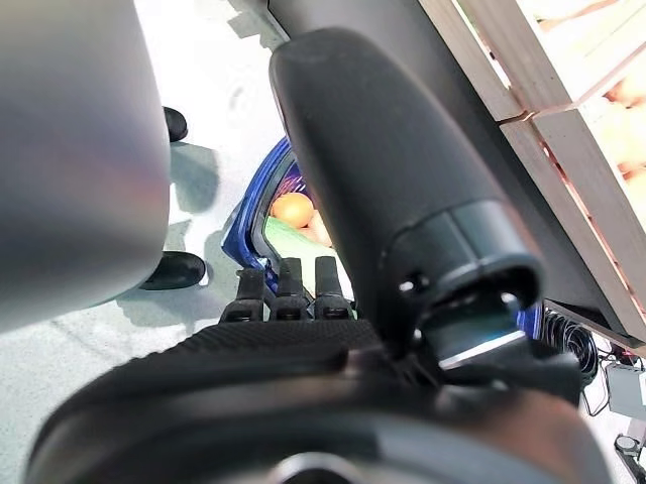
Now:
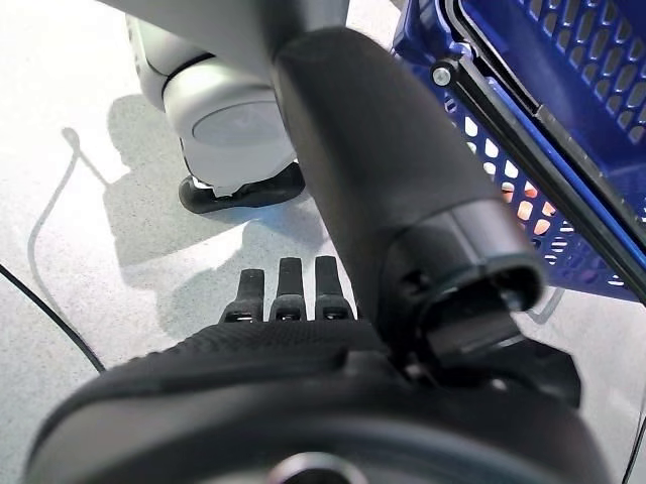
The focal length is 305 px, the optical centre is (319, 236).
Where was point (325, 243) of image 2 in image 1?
hidden
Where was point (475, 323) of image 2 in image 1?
on the gripper
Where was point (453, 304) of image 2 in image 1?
on the gripper
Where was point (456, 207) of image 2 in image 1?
on the gripper
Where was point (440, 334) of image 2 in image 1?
on the gripper
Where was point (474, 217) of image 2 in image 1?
on the gripper
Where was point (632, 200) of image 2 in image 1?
hidden
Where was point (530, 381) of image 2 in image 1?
on the gripper
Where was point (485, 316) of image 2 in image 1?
on the gripper
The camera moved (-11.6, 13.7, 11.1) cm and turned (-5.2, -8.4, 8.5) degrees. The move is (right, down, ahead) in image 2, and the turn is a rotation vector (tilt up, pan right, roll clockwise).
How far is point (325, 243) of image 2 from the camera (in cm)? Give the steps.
Same point in image 1: hidden, so can't triangulate
Depth by eye ~ 50.4 cm
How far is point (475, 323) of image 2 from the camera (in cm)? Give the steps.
Same point in image 1: it moves with the camera, so can't triangulate
Depth by eye ~ 5.5 cm
